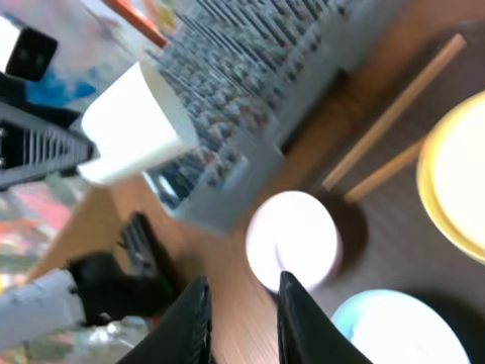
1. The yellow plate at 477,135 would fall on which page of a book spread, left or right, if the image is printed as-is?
Right.
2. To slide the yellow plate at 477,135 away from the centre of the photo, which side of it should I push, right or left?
Left.
